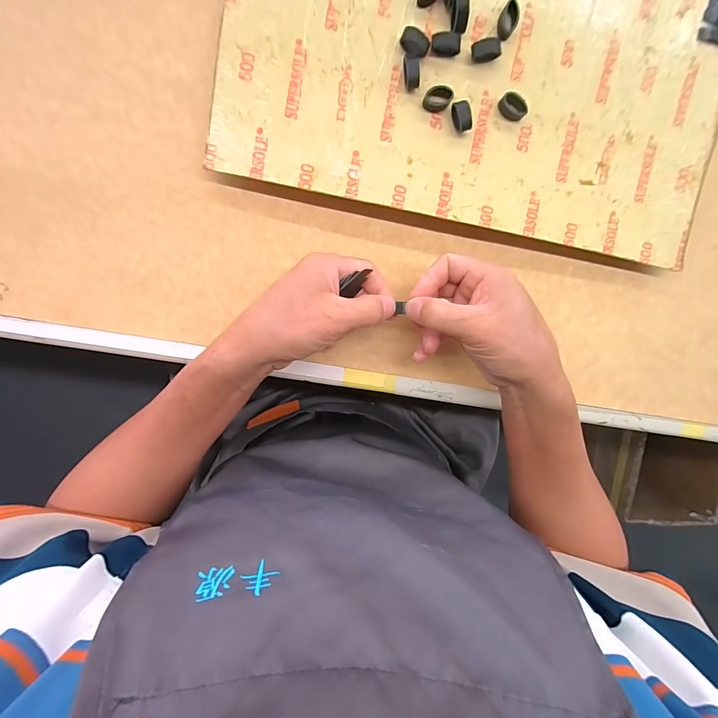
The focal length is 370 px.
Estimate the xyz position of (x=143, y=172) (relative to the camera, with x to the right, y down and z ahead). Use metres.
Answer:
(-0.168, -0.145, 0.284)

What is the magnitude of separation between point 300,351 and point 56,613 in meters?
0.18

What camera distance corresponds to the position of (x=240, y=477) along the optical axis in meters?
0.28

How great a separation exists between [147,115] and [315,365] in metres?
0.23

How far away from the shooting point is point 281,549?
0.649 feet

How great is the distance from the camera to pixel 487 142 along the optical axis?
0.937 feet

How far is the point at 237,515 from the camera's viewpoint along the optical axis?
22.8 centimetres

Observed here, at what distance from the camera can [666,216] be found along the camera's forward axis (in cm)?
31.1

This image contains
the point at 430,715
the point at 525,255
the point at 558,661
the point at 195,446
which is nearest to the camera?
the point at 430,715

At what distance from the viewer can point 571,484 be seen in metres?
0.30

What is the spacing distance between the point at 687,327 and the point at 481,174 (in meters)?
0.25

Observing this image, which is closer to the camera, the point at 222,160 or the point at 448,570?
the point at 448,570

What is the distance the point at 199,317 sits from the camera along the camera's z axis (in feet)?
1.00

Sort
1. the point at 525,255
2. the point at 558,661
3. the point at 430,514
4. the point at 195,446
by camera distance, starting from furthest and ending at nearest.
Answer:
the point at 525,255 → the point at 195,446 → the point at 430,514 → the point at 558,661

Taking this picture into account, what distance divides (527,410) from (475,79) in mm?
255

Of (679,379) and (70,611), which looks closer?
(70,611)

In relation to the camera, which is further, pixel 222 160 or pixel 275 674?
pixel 222 160

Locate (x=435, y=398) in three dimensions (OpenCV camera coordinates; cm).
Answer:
(6.9, 3.6, 33.0)

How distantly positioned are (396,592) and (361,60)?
349mm

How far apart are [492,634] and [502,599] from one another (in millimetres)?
22

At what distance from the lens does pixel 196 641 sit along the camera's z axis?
0.16 meters

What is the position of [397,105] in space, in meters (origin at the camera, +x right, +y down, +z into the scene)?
(0.029, -0.192, 0.276)

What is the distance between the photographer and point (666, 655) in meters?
0.21
